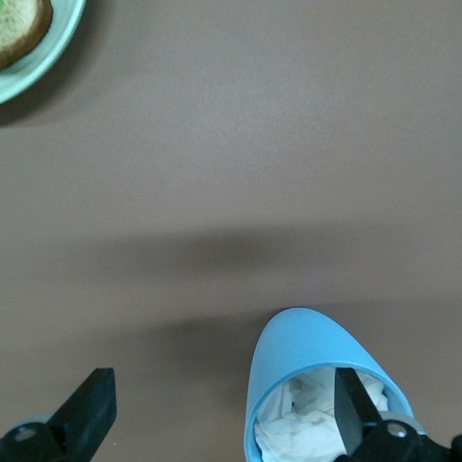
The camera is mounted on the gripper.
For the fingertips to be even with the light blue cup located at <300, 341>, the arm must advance 0.035 m.
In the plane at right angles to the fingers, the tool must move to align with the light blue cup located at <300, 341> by 0.038 m to the right and 0.003 m up.
